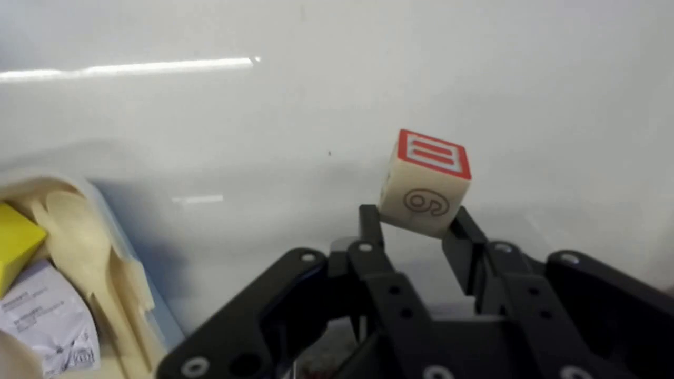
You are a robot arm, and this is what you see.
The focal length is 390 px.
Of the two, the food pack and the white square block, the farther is the food pack.
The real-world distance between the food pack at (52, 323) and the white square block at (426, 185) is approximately 25 cm.
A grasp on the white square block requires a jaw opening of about 3 cm.
